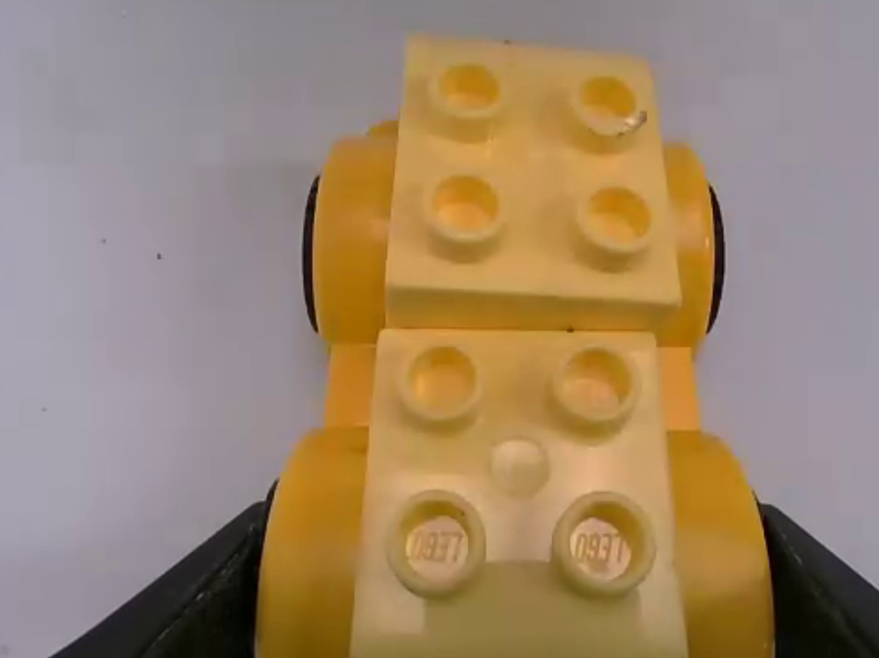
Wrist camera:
**What depth would a depth sensor at the camera report for the outer block at (488, 620)? Roughly is fine.**
7 centimeters.

